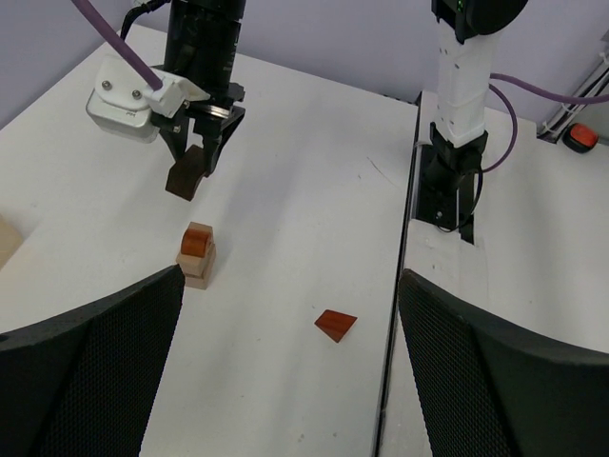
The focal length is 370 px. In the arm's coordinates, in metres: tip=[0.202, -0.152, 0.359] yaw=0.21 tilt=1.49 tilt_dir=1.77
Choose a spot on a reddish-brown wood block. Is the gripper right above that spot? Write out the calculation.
Reddish-brown wood block: at (335, 324)
Where the gripper would land: (260, 416)
Gap right in the image ≈ 0.094 m
Gap up in the image ≈ 0.119 m
Image right, in the arm's axes = (cos(yaw), sin(yaw)) = (cos(0.21), sin(0.21)) = (0.978, 0.208)
Image up, in the arm's axes = (-sin(yaw), cos(yaw)) = (-0.208, 0.978)
Move = gap right * image right + gap up * image up = 0.094 * (0.978, 0.208) + 0.119 * (-0.208, 0.978) = (0.067, 0.136) m
Target = tip + move = (0.202, -0.152) + (0.067, 0.136) = (0.269, -0.016) m
Length of the move = sqrt(0.067^2 + 0.136^2) = 0.152 m
Lined up (within 0.02 m)? 0.152 >= 0.02, so no
